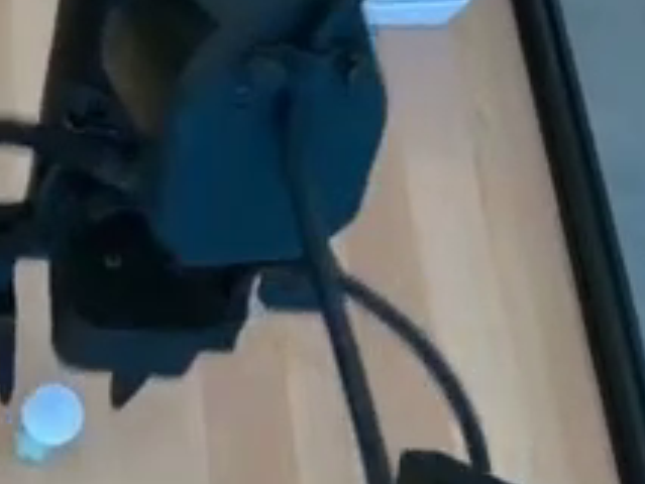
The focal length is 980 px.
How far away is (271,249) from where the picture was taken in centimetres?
26.6

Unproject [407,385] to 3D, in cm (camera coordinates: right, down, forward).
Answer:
(4.4, 8.1, 56.5)

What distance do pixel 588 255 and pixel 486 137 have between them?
0.314 feet

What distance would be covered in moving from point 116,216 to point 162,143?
7.5 centimetres

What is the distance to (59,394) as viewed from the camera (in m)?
0.41

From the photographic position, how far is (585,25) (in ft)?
6.95

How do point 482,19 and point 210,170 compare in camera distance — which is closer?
point 210,170

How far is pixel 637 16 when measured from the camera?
2189 mm

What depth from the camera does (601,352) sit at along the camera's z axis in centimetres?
62.4

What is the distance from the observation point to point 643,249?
1.93 metres

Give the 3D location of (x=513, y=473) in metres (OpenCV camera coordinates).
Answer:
(0.102, 0.129, 0.571)

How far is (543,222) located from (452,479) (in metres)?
0.57

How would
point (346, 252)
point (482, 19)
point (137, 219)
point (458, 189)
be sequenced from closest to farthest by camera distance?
point (137, 219) → point (346, 252) → point (458, 189) → point (482, 19)

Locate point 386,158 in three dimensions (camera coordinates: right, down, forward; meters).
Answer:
(0.034, -0.049, 0.624)

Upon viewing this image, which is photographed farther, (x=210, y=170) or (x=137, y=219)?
(x=137, y=219)

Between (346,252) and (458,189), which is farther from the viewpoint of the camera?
(458,189)

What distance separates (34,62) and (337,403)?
257 millimetres

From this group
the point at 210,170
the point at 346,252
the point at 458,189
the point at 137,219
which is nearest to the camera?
the point at 210,170

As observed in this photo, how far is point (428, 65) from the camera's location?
668 mm

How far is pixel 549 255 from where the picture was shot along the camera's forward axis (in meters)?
0.65

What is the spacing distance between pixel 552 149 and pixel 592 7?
156.7 centimetres

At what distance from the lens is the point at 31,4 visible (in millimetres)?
564

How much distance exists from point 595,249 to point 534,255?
35 millimetres
